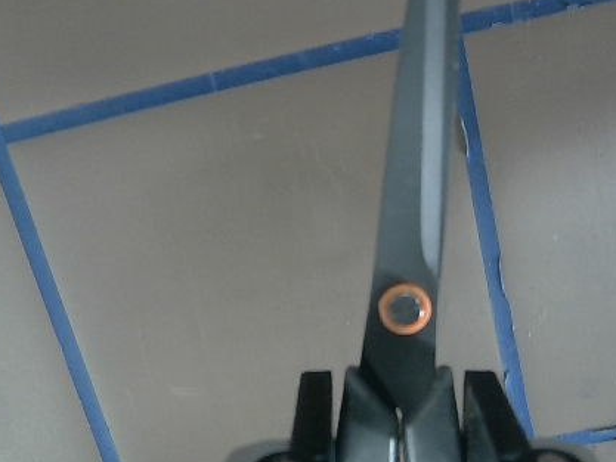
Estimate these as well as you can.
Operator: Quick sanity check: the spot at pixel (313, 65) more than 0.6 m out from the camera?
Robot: no
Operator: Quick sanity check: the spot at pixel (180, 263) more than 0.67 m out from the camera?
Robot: no
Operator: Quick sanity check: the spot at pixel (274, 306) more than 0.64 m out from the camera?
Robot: no
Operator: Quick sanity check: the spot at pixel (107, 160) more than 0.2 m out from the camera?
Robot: yes
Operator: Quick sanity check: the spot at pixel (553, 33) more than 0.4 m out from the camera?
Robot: no
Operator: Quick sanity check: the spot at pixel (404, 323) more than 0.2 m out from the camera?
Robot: no
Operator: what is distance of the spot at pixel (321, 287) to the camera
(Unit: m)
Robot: 0.372 m
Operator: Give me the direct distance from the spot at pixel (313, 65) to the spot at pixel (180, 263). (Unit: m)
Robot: 0.125 m
